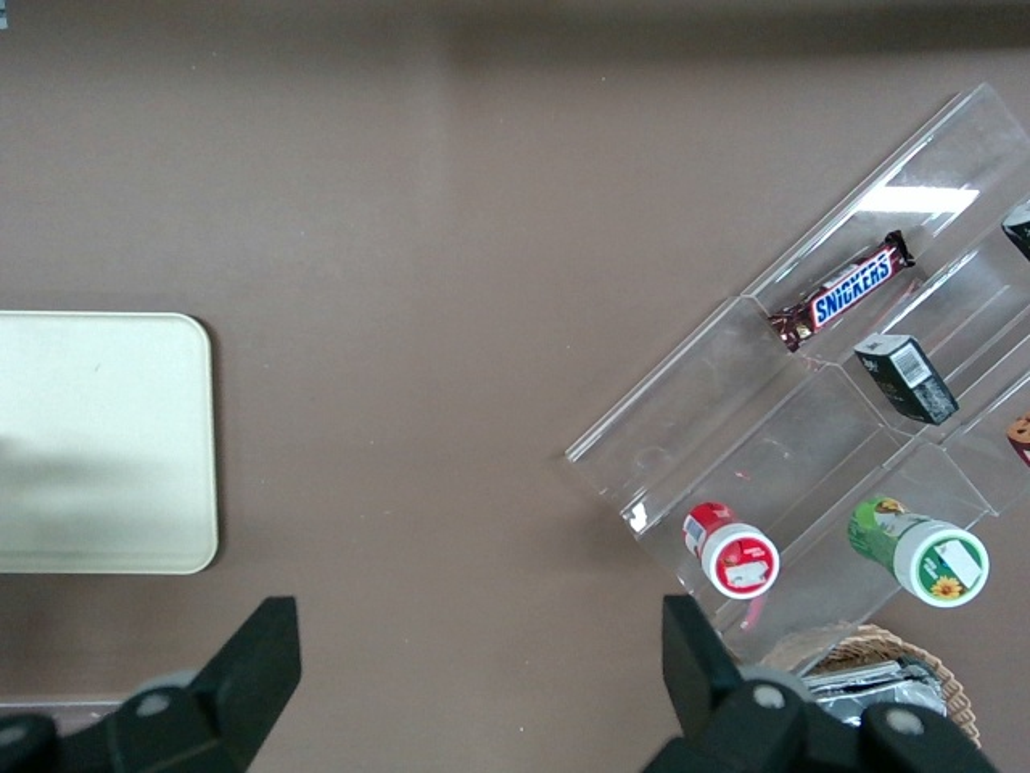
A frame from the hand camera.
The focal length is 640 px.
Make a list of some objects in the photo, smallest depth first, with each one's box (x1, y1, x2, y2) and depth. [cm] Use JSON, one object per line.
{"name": "red white bottle", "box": [682, 502, 781, 599], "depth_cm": 43.8}
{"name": "small black box", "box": [855, 335, 959, 425], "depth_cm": 47.1}
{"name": "chocolate bar", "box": [768, 230, 916, 351], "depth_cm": 55.3}

